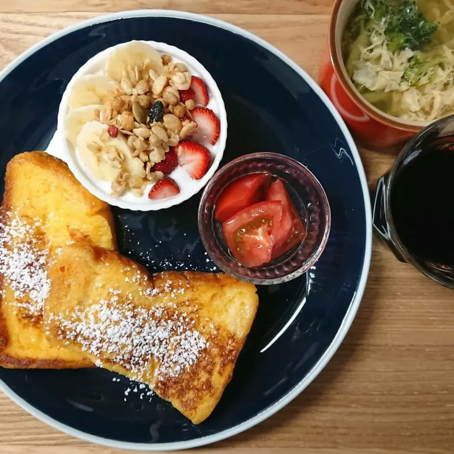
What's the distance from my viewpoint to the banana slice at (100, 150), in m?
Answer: In this image, the depth of the banana slice at (100, 150) is roughly 0.381 m.
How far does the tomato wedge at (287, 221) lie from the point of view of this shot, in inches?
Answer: The camera sees the tomato wedge at (287, 221) at a depth of 15.4 in.
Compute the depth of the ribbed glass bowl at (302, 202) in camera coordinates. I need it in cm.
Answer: In this image, the depth of the ribbed glass bowl at (302, 202) is roughly 41.3 cm.
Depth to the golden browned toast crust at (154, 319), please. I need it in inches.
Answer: The golden browned toast crust at (154, 319) has a depth from the camera of 15.6 in.
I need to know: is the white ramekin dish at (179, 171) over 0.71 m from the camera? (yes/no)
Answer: no
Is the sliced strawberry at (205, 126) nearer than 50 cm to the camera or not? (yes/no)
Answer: yes
